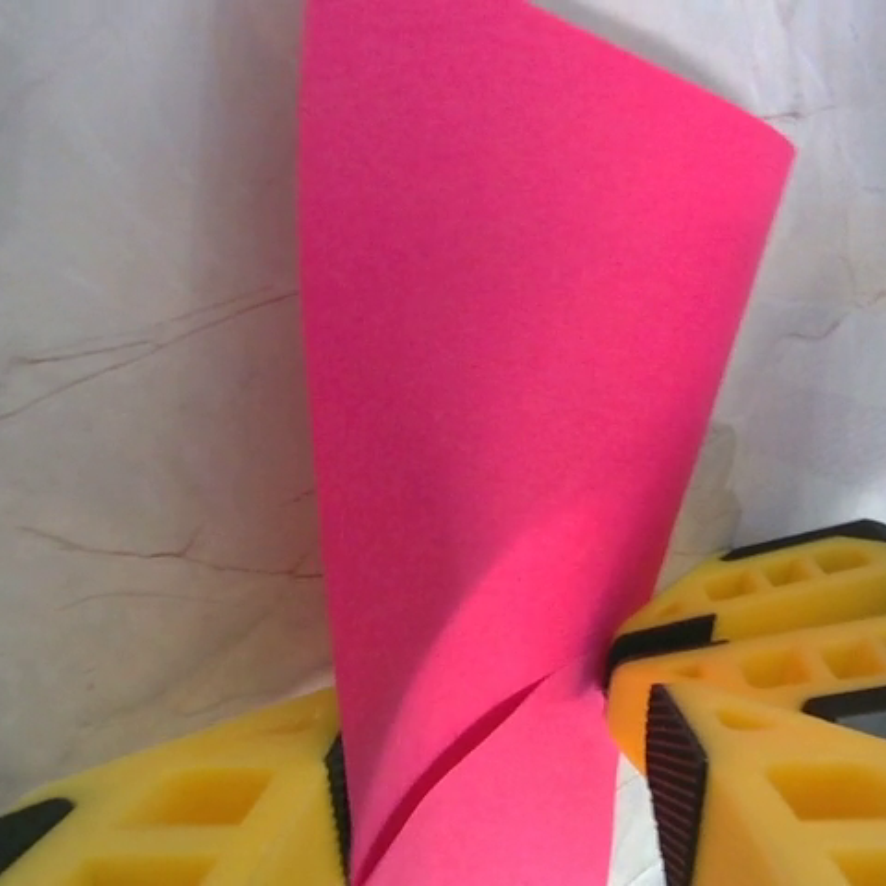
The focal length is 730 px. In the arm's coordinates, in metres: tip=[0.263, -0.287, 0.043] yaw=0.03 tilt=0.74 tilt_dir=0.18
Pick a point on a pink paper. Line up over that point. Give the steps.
Pink paper: at (534, 220)
Going straight down, the gripper lands at: (439, 661)
Error right in the picture ≈ 0.021 m
Error up in the picture ≈ 0.060 m
Picture right, in the arm's axes = (cos(yaw), sin(yaw)) = (cos(0.03), sin(0.03)) = (1.000, 0.030)
Picture up, in the arm's axes = (-sin(yaw), cos(yaw)) = (-0.030, 1.000)
Move = error right · picture right + error up · picture up = 0.021 · (1.000, 0.030) + 0.060 · (-0.030, 1.000) = (0.019, 0.061) m
Goal = tip + move = (0.263, -0.287) + (0.019, 0.061) = (0.282, -0.226) m
Length of the move = √(0.019² + 0.061²) = 0.064 m
Lined up before the move (within 0.02 m)? 0.064 ≥ 0.02, so no
